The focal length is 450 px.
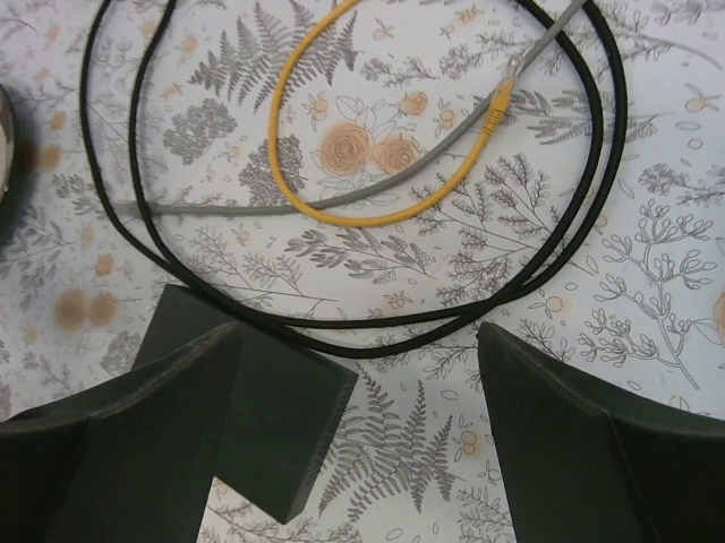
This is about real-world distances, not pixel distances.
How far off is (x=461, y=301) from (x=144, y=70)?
34.6 cm

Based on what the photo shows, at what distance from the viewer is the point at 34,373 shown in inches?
15.67

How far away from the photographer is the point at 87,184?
1.346 feet

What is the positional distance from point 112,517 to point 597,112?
0.946 feet

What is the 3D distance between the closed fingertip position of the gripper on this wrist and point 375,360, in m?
0.145

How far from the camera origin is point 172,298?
0.322 meters

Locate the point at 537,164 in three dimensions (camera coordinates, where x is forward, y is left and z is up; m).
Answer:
(0.272, -0.107, 0.069)

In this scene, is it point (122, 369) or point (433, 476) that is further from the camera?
point (122, 369)

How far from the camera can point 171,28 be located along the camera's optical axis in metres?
0.402

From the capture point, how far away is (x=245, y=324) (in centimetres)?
29.9

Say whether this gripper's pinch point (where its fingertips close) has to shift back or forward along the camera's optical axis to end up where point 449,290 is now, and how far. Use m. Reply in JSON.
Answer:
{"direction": "forward", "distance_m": 0.130}

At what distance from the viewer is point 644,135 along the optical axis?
0.254m

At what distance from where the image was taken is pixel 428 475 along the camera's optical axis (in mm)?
268

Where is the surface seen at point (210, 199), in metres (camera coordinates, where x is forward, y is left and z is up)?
(0.356, 0.123, 0.062)

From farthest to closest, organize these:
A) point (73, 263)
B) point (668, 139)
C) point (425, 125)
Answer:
point (73, 263), point (425, 125), point (668, 139)

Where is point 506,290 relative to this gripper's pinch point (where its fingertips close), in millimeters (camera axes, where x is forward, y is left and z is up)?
(109, -85, 11)

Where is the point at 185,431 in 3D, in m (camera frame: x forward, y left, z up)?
(0.104, 0.042, -0.036)

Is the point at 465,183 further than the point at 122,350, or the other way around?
the point at 122,350

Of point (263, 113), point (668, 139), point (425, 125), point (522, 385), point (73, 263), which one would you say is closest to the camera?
point (522, 385)

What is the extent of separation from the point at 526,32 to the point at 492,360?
0.248m

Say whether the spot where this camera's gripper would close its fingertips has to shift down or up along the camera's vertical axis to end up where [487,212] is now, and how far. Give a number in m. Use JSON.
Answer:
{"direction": "up", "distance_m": 0.059}

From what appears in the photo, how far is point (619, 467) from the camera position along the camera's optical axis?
6.8 centimetres

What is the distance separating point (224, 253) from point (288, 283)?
0.062 m

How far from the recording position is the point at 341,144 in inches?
12.67

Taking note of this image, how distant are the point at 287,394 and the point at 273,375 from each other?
0.051ft

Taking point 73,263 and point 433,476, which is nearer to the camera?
point 433,476

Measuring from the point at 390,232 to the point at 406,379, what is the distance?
97 millimetres
